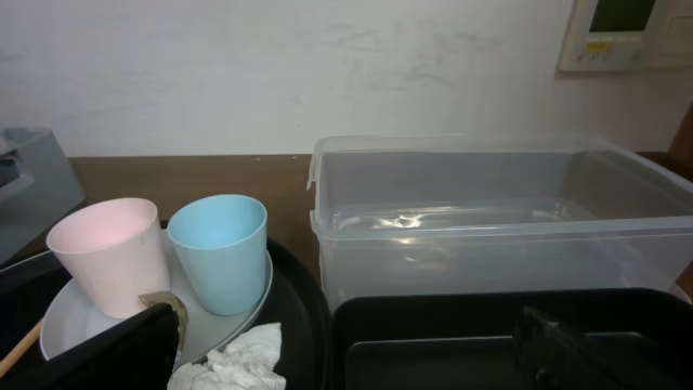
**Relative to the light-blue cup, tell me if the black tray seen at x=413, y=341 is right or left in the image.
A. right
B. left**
A

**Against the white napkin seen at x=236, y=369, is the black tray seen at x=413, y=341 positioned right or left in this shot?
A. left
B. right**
B

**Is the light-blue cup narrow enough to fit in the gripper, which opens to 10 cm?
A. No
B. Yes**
B

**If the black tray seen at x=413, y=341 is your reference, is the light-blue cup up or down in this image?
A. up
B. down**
A

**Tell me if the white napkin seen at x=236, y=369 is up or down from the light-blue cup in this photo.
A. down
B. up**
A

